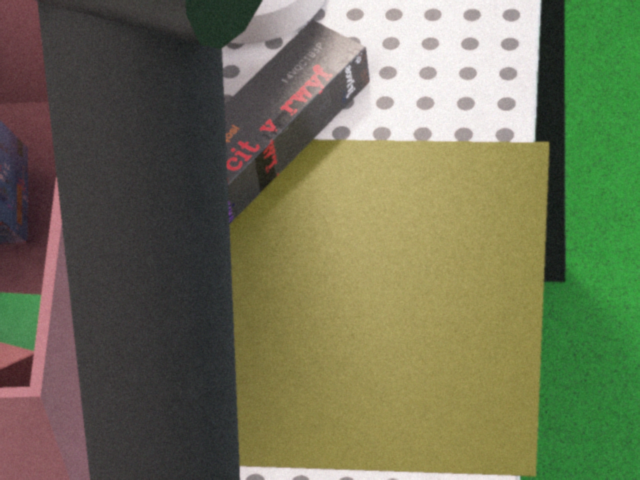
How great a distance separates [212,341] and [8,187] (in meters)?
0.533

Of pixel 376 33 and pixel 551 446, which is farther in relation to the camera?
pixel 551 446

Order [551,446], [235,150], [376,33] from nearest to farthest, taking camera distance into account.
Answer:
[235,150]
[376,33]
[551,446]

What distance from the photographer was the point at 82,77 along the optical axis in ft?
2.377

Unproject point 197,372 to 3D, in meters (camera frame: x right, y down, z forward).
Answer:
(-0.048, 0.051, 0.819)

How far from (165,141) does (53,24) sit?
0.058m

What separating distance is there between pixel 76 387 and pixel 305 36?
0.389 metres

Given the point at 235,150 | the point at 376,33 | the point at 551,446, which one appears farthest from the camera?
the point at 551,446

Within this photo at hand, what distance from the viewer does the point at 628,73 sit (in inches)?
94.42

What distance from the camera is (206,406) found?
0.835 m

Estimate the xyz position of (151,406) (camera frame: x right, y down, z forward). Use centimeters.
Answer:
(-6.6, 6.5, 82.3)

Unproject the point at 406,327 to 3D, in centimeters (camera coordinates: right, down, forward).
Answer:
(5.5, 5.5, 133.7)

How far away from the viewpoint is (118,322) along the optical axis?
2.610 ft

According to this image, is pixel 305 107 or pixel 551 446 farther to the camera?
pixel 551 446

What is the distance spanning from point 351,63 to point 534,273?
199 mm

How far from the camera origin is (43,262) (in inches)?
54.88

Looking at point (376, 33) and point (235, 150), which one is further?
point (376, 33)

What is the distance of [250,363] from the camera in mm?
1331

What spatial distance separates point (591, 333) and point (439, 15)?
75.5cm

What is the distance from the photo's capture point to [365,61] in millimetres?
1447

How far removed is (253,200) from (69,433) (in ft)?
1.062

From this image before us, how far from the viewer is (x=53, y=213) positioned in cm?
113.6

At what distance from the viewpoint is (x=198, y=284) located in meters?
0.792
